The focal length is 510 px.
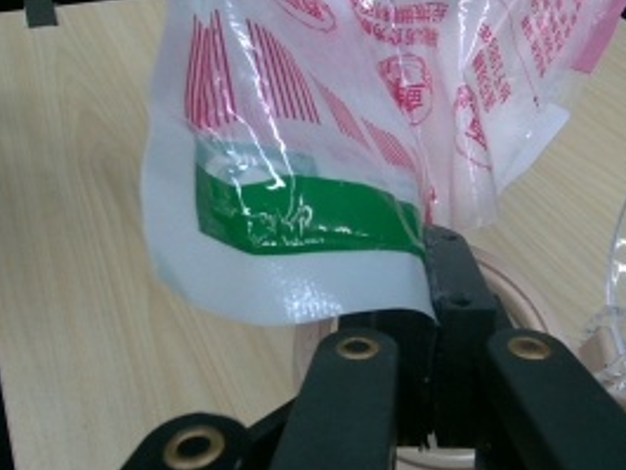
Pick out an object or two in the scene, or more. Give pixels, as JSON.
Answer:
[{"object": "jar", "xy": [506, 294]}]

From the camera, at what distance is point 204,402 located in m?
0.224

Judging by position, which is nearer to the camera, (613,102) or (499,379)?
(499,379)

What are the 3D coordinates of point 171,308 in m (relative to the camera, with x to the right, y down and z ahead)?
(-0.067, 0.035, 0.255)

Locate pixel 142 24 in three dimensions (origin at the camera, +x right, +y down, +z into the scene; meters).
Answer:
(-0.137, -0.171, 0.430)

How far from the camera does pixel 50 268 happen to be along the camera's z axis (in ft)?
0.881

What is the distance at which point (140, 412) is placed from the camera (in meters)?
0.222

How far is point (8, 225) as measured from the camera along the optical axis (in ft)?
0.938

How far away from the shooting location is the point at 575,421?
5.7cm

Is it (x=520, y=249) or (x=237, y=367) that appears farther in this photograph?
(x=520, y=249)

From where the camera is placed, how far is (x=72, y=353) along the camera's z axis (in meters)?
0.239

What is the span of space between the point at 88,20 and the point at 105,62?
0.219ft

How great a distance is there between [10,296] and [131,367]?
0.073m

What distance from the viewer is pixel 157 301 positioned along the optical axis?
0.258 meters

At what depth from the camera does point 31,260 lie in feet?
0.890

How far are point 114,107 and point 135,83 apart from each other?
0.097 feet

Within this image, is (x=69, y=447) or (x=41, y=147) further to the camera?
(x=41, y=147)
